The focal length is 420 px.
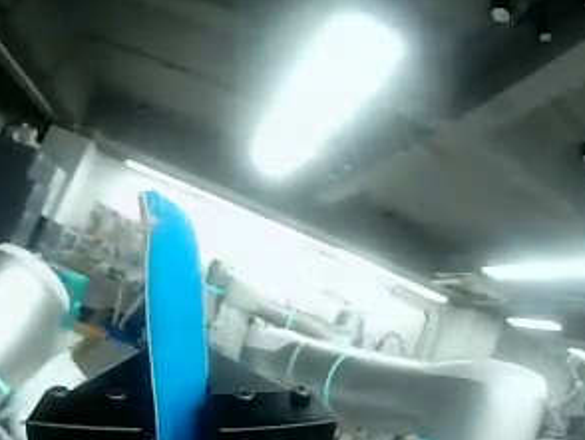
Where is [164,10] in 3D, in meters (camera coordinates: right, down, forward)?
(-0.993, -1.753, 3.086)

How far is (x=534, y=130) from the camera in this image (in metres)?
2.711

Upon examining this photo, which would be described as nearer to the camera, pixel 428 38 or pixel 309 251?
pixel 428 38

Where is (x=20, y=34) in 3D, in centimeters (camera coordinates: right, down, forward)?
(-258.9, -186.7, 322.7)

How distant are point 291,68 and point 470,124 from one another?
1.512 m

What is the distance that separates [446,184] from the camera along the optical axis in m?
3.972

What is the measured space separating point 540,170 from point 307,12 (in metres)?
2.265

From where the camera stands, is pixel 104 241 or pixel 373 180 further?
pixel 104 241

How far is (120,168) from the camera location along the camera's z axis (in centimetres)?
570.1

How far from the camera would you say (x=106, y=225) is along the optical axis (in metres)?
5.441

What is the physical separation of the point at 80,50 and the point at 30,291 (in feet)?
15.890

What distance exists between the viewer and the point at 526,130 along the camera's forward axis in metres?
2.752

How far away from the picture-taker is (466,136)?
311.5 centimetres

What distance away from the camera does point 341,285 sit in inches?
237.38

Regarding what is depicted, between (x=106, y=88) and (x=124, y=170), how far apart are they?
1258 millimetres

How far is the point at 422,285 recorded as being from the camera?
6352 millimetres

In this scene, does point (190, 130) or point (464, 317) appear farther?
point (464, 317)
